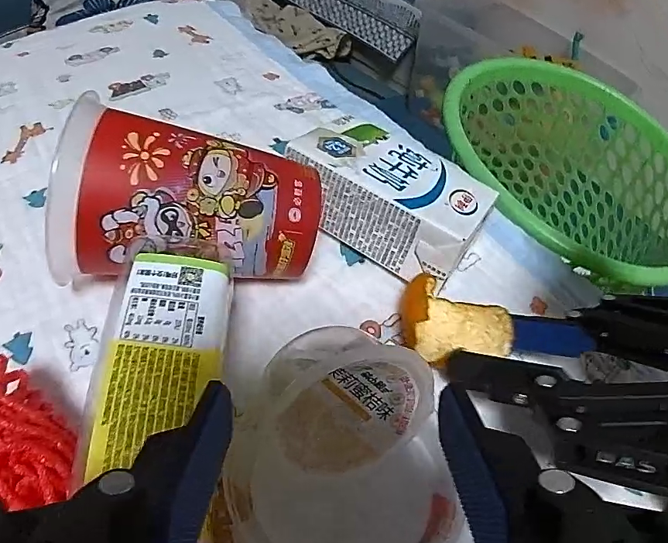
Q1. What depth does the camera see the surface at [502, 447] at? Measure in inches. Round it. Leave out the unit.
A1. 3

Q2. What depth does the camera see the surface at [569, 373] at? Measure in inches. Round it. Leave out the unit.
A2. 9

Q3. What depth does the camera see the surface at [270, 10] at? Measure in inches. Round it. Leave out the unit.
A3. 42

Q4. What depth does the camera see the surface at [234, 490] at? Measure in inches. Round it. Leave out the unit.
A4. 7

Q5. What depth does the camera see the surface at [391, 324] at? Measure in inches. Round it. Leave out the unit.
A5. 9

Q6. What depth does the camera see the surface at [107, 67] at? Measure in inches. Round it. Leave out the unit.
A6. 14

